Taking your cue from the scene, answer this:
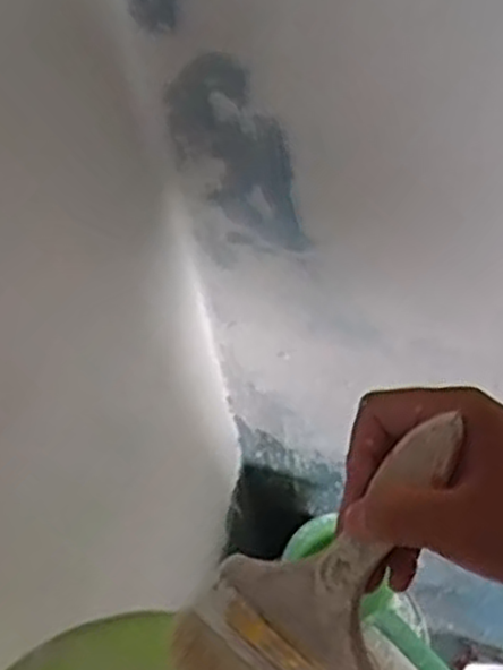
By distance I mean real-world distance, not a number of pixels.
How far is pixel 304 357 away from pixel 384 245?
0.231m

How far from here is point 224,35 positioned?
1.742 feet

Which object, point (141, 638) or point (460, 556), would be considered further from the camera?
point (141, 638)

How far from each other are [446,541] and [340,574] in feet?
0.194

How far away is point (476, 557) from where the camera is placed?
347 millimetres

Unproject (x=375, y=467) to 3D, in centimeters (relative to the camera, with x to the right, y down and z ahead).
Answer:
(5.5, 5.9, 37.2)

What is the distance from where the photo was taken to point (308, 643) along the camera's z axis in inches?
15.56

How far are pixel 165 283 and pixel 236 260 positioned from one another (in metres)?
0.121

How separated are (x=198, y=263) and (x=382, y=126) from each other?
0.282m

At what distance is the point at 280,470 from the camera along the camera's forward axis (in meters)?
1.134

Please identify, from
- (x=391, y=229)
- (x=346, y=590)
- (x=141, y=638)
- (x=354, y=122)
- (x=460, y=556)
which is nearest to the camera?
(x=460, y=556)

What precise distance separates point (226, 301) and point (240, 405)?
0.224 metres

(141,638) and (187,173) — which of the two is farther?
(187,173)

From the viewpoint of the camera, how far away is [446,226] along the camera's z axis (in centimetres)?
58.6

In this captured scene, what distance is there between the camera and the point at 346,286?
68.9 cm

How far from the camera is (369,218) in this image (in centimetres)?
61.2

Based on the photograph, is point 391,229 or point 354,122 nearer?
point 354,122

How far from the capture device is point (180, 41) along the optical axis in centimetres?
55.3

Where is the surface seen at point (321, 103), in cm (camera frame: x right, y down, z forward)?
(4.5, -14.9, 54.5)

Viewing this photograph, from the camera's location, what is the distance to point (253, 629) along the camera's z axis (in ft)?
1.338

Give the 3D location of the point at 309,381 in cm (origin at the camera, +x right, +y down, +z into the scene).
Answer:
(6.0, 4.8, 86.9)

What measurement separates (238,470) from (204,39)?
0.692 metres

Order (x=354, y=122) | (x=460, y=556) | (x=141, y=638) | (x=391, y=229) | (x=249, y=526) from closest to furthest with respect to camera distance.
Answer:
(x=460, y=556)
(x=141, y=638)
(x=354, y=122)
(x=391, y=229)
(x=249, y=526)
